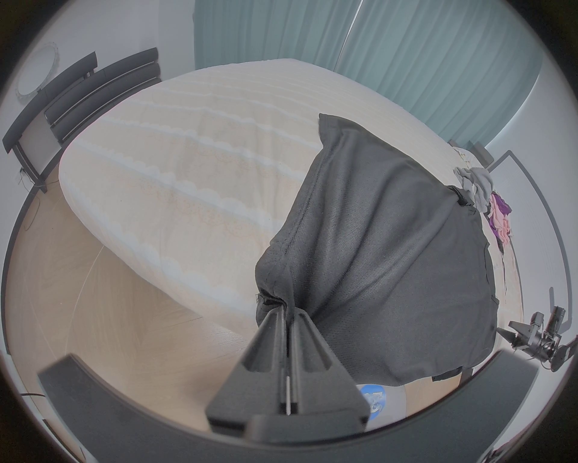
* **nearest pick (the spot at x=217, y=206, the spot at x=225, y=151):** spot at x=217, y=206
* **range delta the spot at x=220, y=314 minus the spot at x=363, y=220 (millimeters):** -42
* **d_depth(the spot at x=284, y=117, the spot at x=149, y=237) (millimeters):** 127
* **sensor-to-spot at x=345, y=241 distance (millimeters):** 140
